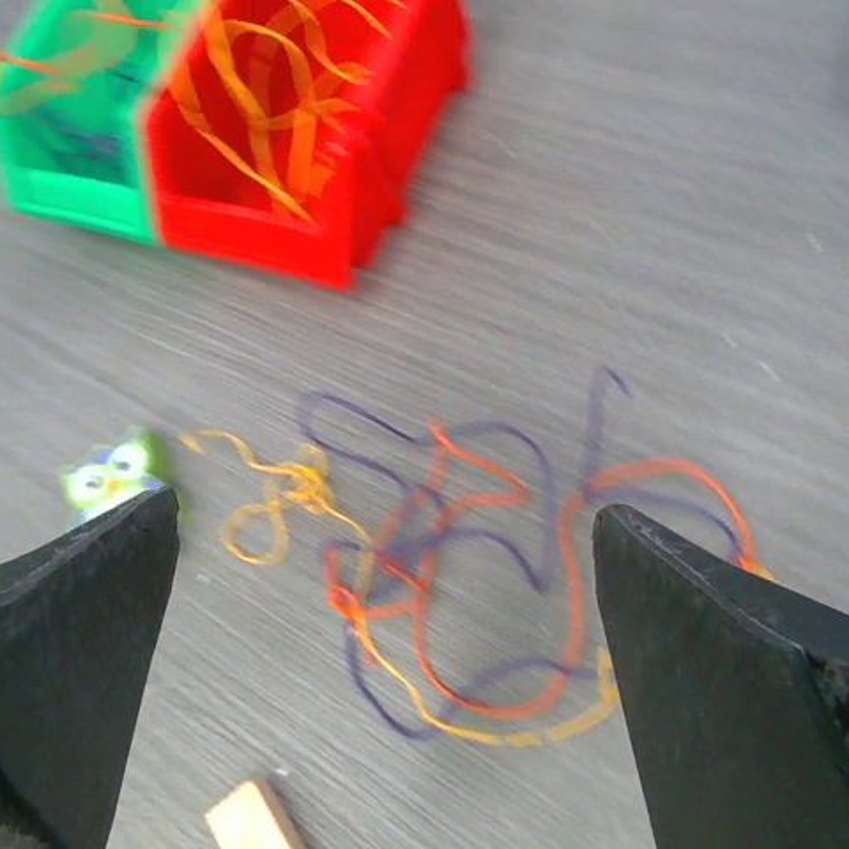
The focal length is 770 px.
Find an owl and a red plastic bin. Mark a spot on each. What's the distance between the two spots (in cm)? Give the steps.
Owl: pixel (124, 469), depth ~ 37.6 cm
Red plastic bin: pixel (223, 221), depth ~ 38.1 cm
Offset in the image plane ~ 13.2 cm
Depth offset = 38.1 - 37.6 = 0.5 cm
Total distance = sqrt(offset in the image plane**2 + depth offset**2) = sqrt(13.2**2 + 0.5**2) = 13.2 cm
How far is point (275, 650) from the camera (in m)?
0.337
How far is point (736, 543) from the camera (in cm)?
29.5
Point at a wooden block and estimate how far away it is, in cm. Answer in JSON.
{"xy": [253, 814], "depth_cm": 30.0}
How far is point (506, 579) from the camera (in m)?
0.317
